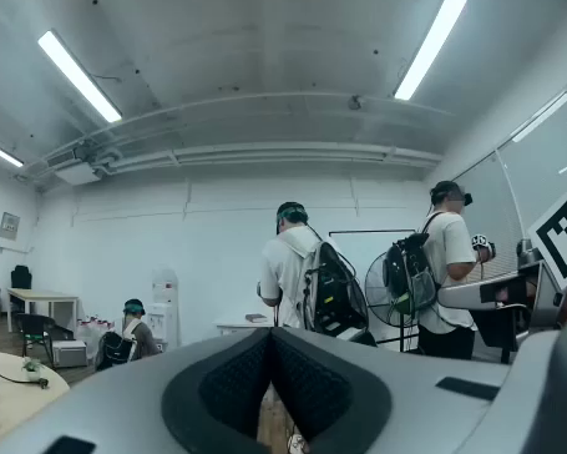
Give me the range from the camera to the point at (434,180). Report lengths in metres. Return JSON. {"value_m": 2.73}
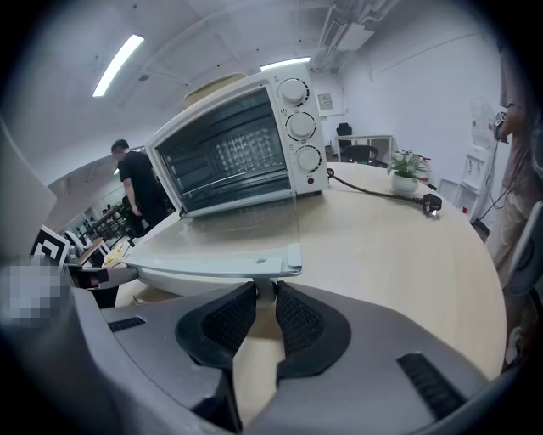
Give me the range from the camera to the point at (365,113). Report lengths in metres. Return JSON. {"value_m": 2.27}
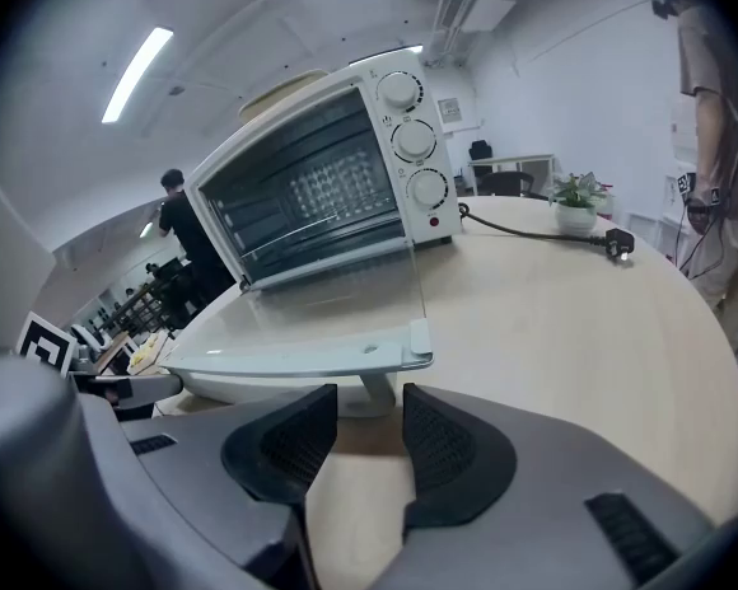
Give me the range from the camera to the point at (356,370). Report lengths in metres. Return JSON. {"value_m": 0.10}
